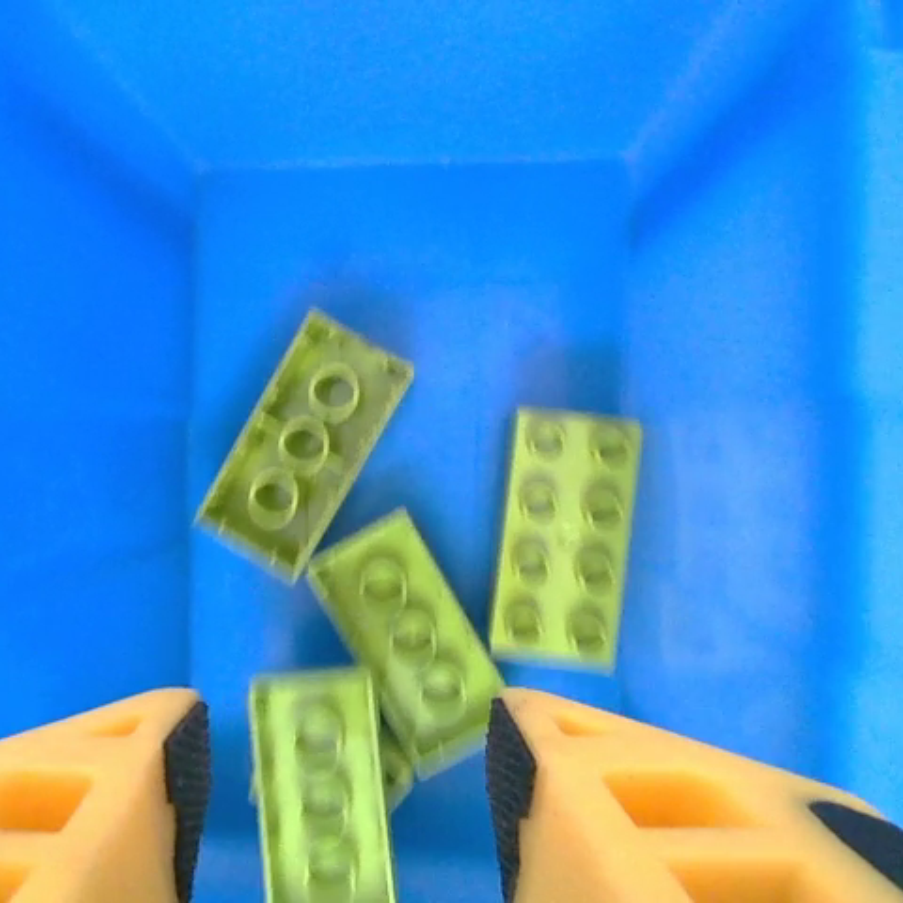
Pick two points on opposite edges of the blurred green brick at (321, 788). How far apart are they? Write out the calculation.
Actual size ~ 3.2 cm
Edges: (254, 795), (383, 783)
Size in the image = sqrt((383 - 254)**2 + (795 - 783)**2) = 130 px
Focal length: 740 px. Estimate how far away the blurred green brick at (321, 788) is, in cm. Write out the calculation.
Depth = focal length * actual size / size in the image = 740 * 3.2 / 130 = 18.2 cm
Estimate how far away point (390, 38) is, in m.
0.147
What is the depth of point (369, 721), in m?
0.182
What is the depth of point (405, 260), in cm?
21.1
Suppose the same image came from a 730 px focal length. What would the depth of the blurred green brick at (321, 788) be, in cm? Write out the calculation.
Depth = focal length * actual size / size in the image = 730 * 3.2 / 130 = 18.0 cm
